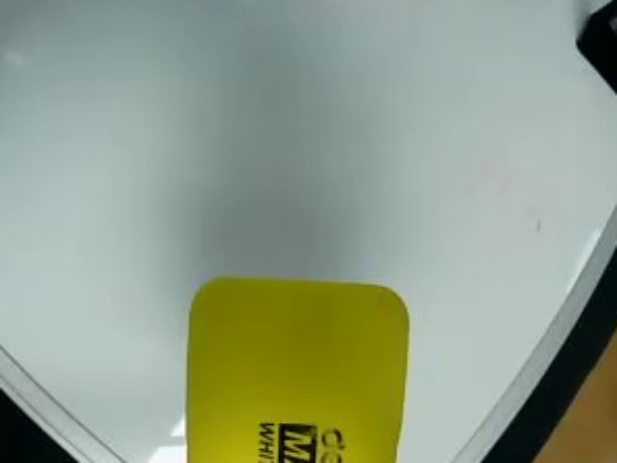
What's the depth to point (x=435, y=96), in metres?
0.26 m from the camera.
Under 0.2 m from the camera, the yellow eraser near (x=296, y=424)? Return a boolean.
True
